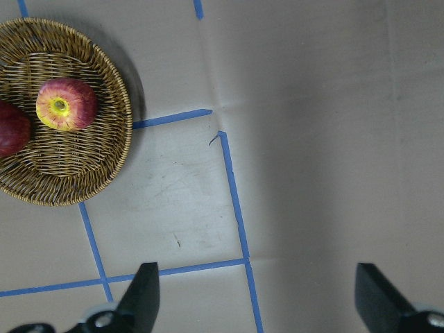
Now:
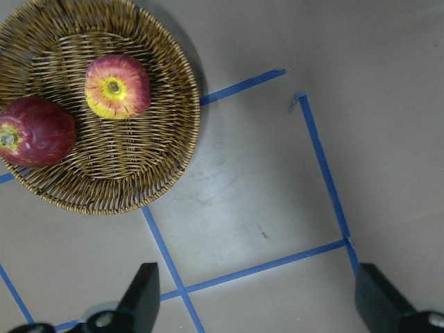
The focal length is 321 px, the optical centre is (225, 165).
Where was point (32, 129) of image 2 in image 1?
out of view
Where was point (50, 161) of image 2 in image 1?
[2, 154]
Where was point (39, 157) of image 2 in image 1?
out of view
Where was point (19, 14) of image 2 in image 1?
out of view
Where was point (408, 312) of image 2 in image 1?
on the gripper
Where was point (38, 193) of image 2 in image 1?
out of view
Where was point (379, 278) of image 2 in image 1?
on the gripper
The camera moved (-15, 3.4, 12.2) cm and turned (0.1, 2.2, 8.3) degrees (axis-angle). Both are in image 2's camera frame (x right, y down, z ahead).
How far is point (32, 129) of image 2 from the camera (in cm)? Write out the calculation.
Same point in image 1: out of view, so can't triangulate
Depth ~ 27.2 cm
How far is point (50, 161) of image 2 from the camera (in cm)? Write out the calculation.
Same point in image 1: (2, 154)
Lens distortion: small
With the camera's turn undone = (2, 154) rotated by (-0.1, -2.2, -8.3) degrees = (-16, 188)
Parallax in x = -16 - 50 = -66 px
Pixels from centre = -16 - 225 = -241 px
Depth = (focal length * move right - pixels from centre * move ahead) / parallax = (321 * (-15) - (-241) * 12.2) / (-66) = (-4815 - (-2940.2)) / (-66) = -1874.8 / (-66) = 28.4 cm
